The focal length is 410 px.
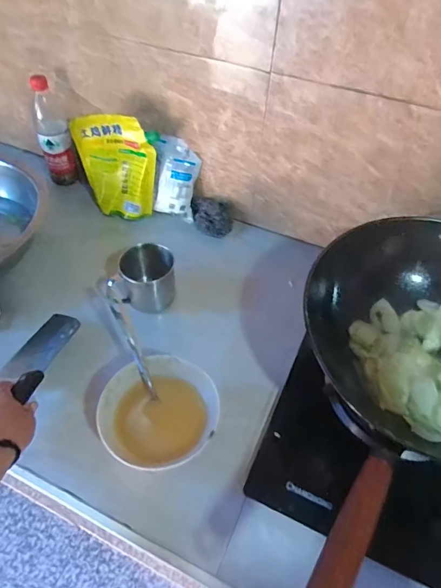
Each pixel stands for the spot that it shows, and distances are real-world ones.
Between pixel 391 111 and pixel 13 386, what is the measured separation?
661 millimetres

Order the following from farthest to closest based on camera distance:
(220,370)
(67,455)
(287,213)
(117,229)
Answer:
1. (117,229)
2. (287,213)
3. (220,370)
4. (67,455)

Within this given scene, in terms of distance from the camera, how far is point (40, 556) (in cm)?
114.8

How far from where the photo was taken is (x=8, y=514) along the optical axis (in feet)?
3.961

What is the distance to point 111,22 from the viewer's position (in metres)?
0.681

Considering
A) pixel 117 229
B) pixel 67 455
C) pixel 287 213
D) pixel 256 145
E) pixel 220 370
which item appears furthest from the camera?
pixel 117 229

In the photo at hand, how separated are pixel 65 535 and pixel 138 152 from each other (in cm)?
108.0

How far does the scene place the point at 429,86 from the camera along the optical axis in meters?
0.558

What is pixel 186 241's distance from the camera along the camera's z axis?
825 mm

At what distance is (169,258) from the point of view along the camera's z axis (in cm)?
67.8

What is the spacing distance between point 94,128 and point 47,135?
170 mm

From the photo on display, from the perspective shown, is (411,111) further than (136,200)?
No

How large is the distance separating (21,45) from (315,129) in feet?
1.953

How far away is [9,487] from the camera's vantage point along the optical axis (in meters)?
1.250

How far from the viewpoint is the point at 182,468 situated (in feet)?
1.790

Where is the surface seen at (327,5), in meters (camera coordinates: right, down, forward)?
(0.142, -0.384, 0.544)

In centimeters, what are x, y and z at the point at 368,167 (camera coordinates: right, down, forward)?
(24.4, -20.9, 67.6)

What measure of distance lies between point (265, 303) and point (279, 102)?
1.092 feet

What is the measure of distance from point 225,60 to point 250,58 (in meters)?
0.044

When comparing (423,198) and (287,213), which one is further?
(287,213)

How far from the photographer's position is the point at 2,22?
2.543ft

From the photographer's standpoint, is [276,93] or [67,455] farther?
[276,93]

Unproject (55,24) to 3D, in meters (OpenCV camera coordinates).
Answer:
(-0.291, -0.476, 0.723)
